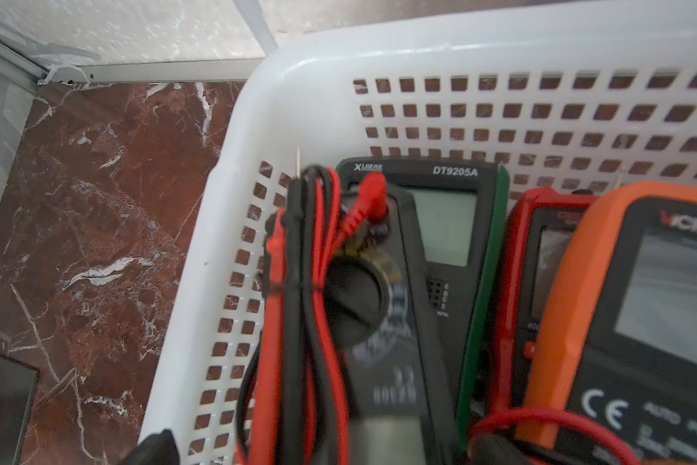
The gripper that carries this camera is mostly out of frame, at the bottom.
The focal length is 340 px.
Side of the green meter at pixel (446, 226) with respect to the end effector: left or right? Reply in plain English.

To line up with the green meter at pixel (446, 226), the gripper must shift right.

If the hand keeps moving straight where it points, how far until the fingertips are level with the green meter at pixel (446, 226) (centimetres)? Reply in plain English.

The forward offset of the green meter at pixel (446, 226) from the gripper's fingertips along the tool axis is 8.3 centimetres.

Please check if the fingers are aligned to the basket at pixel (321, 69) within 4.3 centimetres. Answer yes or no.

no

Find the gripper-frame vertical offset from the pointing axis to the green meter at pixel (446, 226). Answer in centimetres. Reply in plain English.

For the arm to point straight at the green meter at pixel (446, 226), its up/down shift in the end effector's frame is 2.8 centimetres up.

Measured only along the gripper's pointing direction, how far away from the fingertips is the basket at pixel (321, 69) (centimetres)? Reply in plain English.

The approach-axis offset between the TCP and the basket at pixel (321, 69) is 10.6 centimetres.

